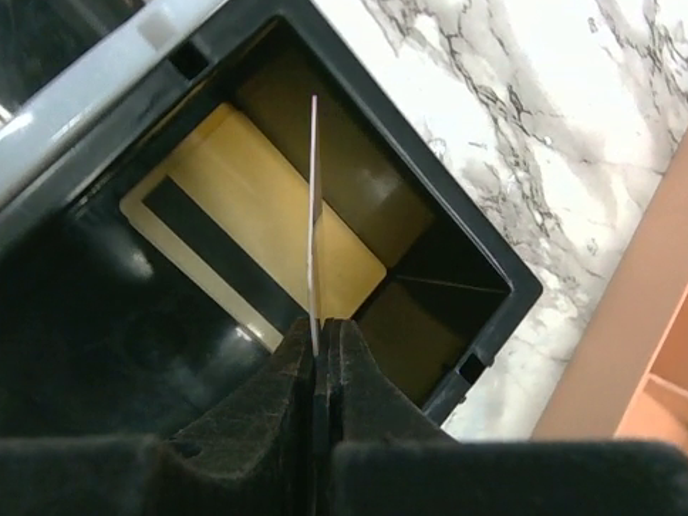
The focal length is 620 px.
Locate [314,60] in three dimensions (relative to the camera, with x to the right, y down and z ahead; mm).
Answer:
(-7, -50, 155)

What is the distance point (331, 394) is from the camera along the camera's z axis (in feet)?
0.312

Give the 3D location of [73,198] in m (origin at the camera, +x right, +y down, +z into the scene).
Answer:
(-0.058, -0.013, 0.131)

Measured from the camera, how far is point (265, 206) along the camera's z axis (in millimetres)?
224

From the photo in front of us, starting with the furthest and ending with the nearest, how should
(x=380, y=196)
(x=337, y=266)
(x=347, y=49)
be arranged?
(x=337, y=266), (x=380, y=196), (x=347, y=49)

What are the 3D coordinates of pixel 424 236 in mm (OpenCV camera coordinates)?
(25, -7, 194)

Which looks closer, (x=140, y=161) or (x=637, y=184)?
(x=140, y=161)

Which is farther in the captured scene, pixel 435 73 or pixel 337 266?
pixel 435 73

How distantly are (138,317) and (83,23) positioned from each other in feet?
0.319

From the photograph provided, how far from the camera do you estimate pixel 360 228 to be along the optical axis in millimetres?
227

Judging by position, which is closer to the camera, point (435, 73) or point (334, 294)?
point (334, 294)

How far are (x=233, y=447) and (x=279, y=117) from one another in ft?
0.468

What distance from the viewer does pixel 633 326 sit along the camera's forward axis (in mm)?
274

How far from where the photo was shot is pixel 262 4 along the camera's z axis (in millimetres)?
146

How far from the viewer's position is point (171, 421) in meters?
0.216

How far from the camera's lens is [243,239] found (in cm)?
22.2

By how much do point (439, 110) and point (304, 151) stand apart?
0.263 ft

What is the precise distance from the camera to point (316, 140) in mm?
191

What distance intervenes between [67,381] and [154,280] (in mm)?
42

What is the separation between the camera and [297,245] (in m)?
0.229

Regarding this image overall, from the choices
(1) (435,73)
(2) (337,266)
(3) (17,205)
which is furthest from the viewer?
(1) (435,73)

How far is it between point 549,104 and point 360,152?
143 millimetres

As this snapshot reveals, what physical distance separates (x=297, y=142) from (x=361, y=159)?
32 mm
